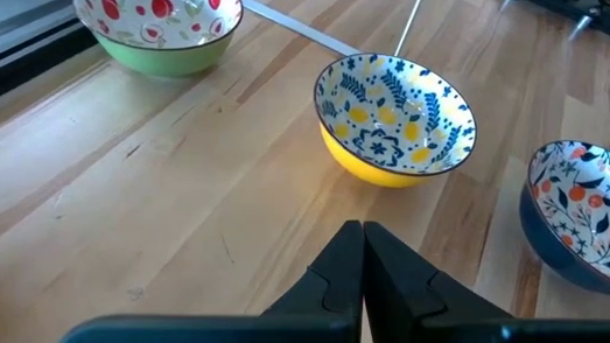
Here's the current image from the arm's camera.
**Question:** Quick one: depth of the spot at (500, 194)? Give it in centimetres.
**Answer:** ~30.3 cm

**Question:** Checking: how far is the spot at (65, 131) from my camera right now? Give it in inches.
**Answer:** ~11.0 in

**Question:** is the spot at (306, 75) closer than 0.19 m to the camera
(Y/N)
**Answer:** N

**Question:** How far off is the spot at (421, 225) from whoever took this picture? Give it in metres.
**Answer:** ~0.273 m

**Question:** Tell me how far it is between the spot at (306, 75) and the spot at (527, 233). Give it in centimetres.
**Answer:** ~23.0 cm

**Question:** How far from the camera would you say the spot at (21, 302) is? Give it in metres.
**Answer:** ~0.209 m

